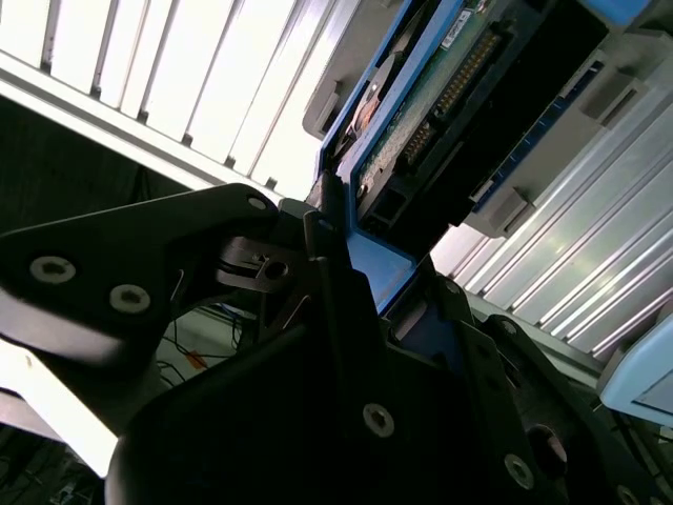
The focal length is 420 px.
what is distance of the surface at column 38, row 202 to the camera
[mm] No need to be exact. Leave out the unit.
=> 1326
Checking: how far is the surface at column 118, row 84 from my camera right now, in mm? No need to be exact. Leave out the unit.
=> 333
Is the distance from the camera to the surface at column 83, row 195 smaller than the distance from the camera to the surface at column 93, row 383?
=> No
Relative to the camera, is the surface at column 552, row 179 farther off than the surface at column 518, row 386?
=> Yes
